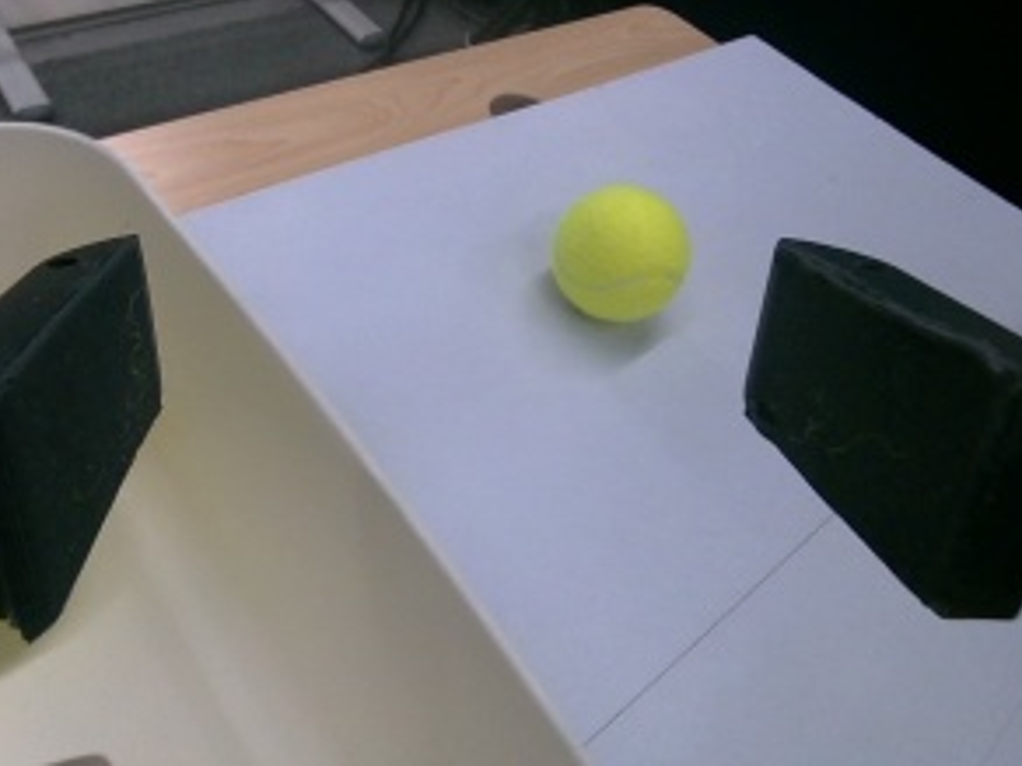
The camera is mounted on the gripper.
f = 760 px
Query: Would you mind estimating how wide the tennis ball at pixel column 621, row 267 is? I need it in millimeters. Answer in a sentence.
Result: A gripper closing on the tennis ball at pixel column 621, row 267 needs an opening of about 63 millimeters.
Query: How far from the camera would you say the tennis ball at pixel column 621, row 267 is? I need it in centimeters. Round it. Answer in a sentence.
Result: The estimated depth of the tennis ball at pixel column 621, row 267 from the camera is 35 centimeters.
